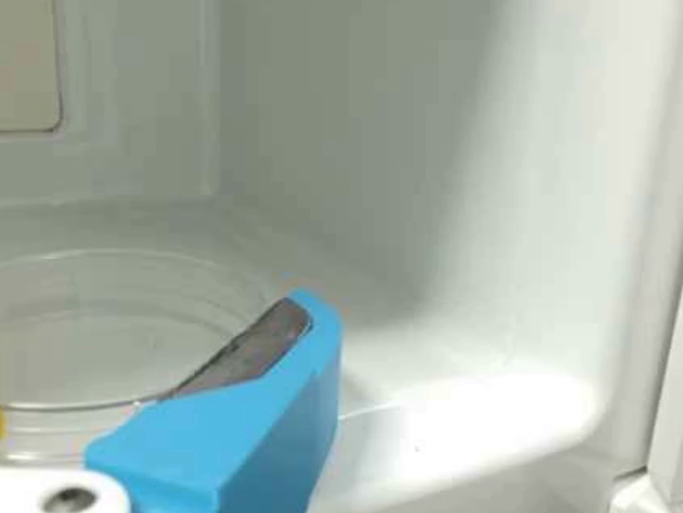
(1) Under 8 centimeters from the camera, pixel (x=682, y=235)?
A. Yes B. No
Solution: B.
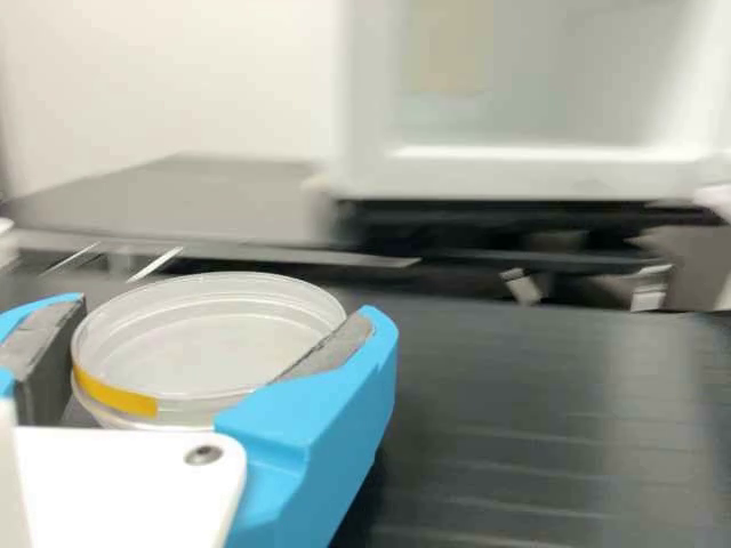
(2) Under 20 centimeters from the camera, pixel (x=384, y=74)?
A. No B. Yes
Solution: A.
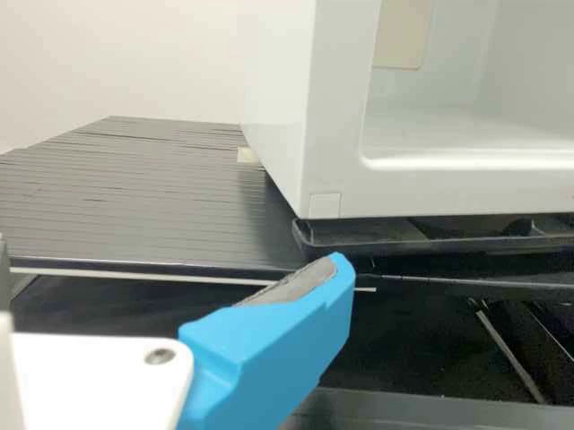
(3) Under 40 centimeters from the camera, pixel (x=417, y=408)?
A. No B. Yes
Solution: B.
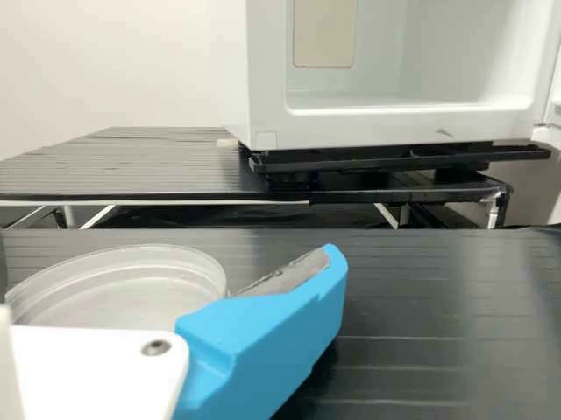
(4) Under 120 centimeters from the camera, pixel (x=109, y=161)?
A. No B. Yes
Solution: B.
